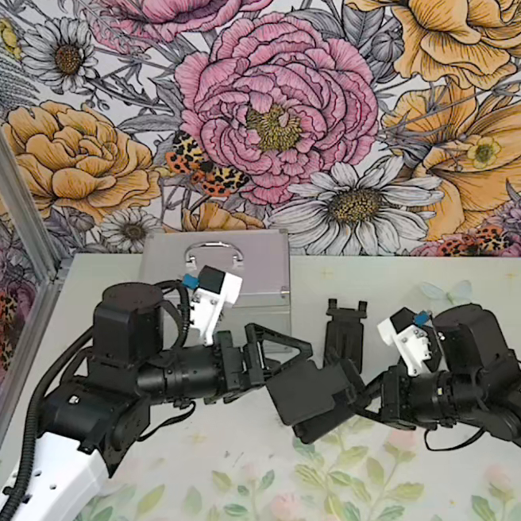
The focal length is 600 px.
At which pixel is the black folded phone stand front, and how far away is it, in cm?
(345, 336), 102.9 cm
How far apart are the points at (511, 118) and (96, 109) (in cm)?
70.2
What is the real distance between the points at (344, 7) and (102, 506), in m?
0.829
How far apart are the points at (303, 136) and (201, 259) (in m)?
0.283
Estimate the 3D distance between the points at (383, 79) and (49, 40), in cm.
52.1
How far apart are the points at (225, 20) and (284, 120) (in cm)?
18.5
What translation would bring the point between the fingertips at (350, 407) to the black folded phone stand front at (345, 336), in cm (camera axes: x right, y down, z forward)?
0.5, -8.5, 24.2
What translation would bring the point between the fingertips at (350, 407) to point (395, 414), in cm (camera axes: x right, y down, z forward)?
4.4, -0.8, -10.1
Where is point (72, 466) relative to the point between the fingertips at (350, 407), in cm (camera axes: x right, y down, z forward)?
-24.5, 0.4, -29.3
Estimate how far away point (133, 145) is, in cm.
106.8
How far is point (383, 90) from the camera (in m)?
0.994
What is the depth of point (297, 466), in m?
0.952
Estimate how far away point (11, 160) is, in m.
1.080
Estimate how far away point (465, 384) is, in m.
0.669
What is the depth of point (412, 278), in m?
1.232
